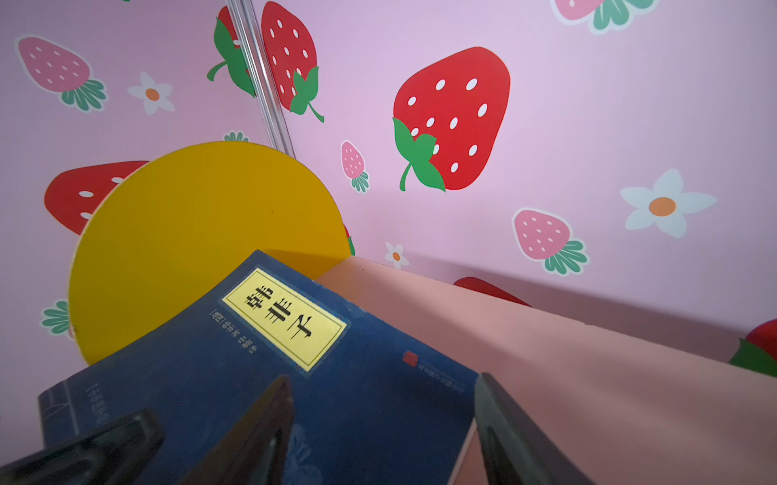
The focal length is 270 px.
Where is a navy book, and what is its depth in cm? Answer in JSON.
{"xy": [384, 398], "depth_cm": 12.9}
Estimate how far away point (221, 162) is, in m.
0.195
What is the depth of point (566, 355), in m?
0.144
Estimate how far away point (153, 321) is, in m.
0.176
